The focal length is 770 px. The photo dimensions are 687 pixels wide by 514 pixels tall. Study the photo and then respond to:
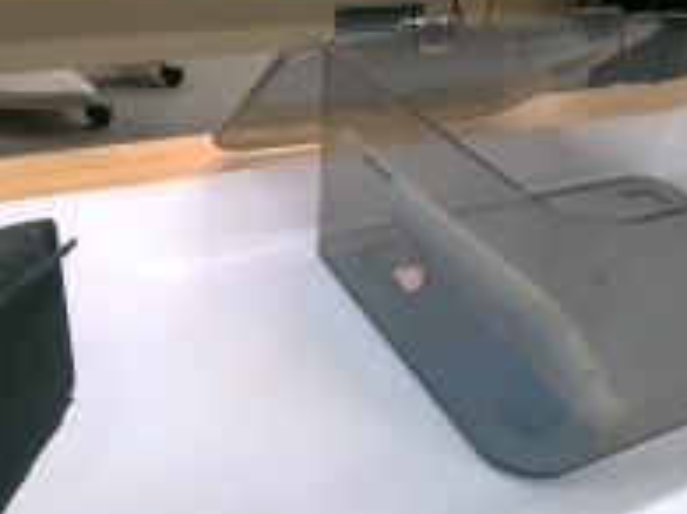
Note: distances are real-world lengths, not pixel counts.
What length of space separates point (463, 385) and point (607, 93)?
227mm

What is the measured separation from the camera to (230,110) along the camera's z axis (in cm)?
202.9

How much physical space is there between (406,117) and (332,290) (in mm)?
103

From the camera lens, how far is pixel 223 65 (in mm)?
2324

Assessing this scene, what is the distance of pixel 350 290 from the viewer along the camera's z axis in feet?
1.07

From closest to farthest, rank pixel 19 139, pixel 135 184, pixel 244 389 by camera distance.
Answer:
pixel 244 389
pixel 135 184
pixel 19 139

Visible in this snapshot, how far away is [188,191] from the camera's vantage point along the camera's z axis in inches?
15.67

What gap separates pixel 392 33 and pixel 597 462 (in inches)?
7.60

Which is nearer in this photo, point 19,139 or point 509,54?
point 509,54

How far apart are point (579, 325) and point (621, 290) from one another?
0.60 inches

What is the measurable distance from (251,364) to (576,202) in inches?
8.51

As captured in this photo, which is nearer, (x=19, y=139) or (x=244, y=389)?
(x=244, y=389)

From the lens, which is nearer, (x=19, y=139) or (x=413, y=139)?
(x=413, y=139)

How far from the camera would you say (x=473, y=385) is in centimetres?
25.2

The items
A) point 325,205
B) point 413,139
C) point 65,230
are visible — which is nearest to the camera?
point 413,139

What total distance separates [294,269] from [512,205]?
0.15 metres

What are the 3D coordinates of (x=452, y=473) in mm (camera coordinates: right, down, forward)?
(35, 69, 252)

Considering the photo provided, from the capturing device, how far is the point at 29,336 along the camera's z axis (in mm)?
82

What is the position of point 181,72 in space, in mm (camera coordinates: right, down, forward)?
(-467, -536, 2180)

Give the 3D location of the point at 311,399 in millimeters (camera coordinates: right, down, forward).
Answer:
(-11, 50, 277)

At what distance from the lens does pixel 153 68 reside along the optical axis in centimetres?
216.1

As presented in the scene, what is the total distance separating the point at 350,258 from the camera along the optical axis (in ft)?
1.05

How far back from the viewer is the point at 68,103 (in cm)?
187.1
